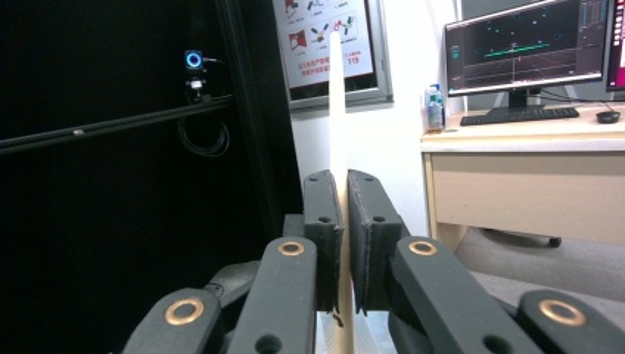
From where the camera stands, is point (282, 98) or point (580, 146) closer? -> point (580, 146)
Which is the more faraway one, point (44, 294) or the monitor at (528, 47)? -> monitor at (528, 47)
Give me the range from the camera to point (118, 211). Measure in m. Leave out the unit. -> 1.27
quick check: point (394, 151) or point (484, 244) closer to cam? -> point (394, 151)
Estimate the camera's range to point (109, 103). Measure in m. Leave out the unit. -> 1.19
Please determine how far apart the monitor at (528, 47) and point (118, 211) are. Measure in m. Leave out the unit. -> 1.85
